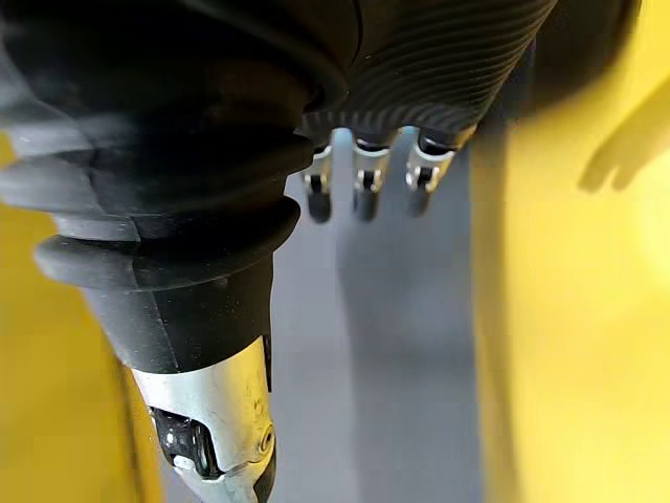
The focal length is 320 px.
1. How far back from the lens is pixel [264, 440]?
99 millimetres
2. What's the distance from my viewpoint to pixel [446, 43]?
68 millimetres
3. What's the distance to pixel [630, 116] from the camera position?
157 millimetres
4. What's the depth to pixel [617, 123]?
164 millimetres
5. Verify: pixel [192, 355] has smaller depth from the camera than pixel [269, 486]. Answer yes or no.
Yes
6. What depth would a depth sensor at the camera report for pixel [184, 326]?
71 millimetres
